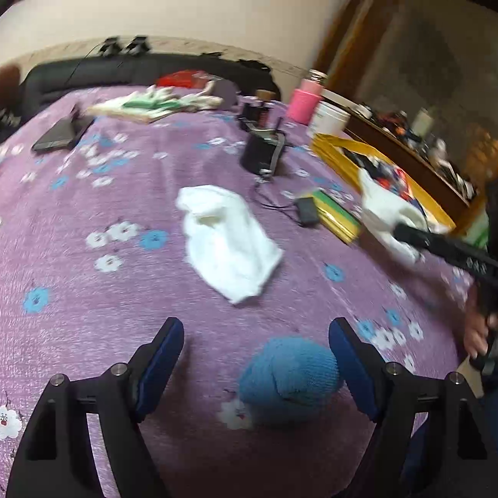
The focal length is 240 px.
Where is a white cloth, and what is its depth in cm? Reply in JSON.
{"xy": [229, 249], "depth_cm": 17.3}
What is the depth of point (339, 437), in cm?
11.1
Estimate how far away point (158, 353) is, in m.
0.08
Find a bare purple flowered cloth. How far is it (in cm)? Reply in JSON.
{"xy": [69, 267], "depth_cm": 13.2}
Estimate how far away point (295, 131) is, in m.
0.54
